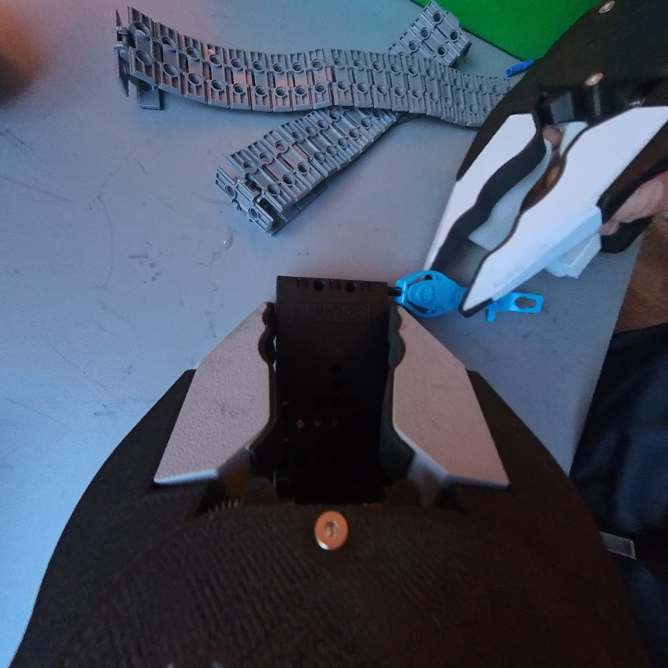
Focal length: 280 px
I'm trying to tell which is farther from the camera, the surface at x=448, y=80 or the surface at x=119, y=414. That's the surface at x=448, y=80.
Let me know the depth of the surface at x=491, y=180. Maybe 15.1 cm.
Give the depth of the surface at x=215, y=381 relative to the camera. Roughly 8.6 cm from the viewpoint.
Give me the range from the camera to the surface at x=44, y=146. Approximately 14.1 cm.
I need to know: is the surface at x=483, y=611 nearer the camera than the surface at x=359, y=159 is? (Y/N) Y.
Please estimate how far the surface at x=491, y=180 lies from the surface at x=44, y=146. That's roughly 23.1 cm.
